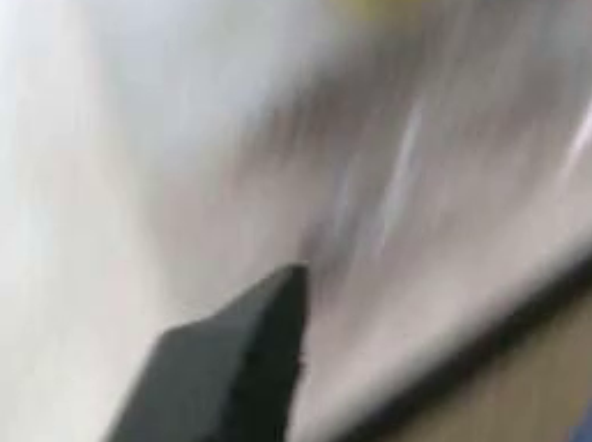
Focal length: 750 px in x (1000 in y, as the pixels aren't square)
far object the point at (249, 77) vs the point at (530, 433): The point at (530, 433)
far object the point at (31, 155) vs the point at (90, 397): The point at (90, 397)
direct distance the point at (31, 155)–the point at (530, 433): 40.6cm
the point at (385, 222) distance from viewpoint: 41.1cm
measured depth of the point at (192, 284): 35.9cm
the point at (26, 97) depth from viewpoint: 36.4cm
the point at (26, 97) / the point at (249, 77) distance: 10.3cm
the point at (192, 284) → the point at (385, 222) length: 11.2cm
